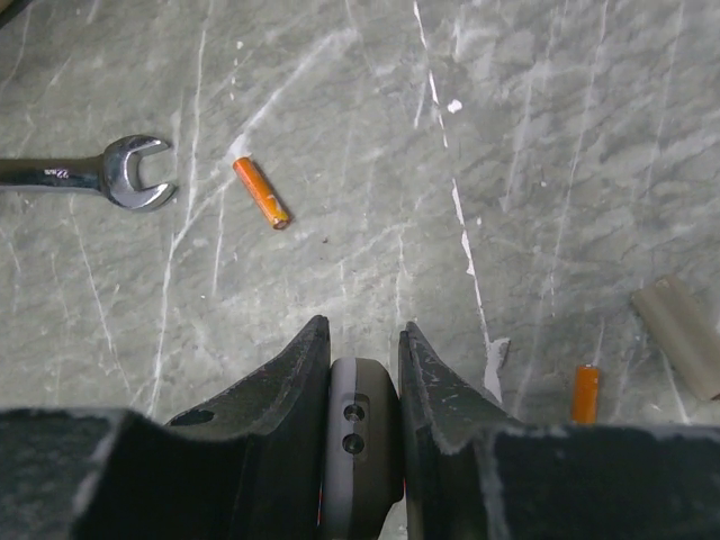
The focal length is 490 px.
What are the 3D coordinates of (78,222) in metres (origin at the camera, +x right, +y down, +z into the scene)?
(-0.168, -0.029, 0.299)

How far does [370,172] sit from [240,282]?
0.308ft

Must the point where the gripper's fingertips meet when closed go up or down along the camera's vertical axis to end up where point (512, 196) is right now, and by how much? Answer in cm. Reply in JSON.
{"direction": "up", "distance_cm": 5.5}

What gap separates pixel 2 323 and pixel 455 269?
278 mm

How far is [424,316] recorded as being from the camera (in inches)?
9.74

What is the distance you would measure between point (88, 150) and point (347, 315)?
0.188 metres

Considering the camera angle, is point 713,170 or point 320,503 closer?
point 320,503

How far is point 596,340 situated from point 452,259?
80 mm

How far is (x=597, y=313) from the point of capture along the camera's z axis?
0.227 metres

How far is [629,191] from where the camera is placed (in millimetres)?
226

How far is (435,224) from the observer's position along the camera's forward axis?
0.813 feet

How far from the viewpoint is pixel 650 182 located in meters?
0.224

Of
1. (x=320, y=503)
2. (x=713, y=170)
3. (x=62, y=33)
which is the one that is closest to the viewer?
(x=320, y=503)

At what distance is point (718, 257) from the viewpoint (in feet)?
0.707

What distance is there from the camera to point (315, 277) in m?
0.262

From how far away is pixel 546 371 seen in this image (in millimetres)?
232

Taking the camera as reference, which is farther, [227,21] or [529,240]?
[227,21]

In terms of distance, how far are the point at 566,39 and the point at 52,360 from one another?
34.0cm

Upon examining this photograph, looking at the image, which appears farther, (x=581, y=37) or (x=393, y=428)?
(x=581, y=37)

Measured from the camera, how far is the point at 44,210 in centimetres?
30.6

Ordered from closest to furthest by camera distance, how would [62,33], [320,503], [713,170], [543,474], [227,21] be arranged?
[543,474] → [320,503] → [713,170] → [227,21] → [62,33]

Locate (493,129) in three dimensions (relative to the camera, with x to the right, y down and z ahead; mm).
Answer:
(68, -71, 243)

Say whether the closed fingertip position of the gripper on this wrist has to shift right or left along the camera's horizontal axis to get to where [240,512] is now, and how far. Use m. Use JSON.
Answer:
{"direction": "left", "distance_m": 0.017}

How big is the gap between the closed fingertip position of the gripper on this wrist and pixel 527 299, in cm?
11.8

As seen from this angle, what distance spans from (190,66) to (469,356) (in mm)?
226

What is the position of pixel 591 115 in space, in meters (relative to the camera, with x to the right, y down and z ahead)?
(0.114, -0.076, 0.232)

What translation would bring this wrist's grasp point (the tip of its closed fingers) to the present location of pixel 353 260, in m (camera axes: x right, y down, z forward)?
(-0.006, -0.023, 0.108)
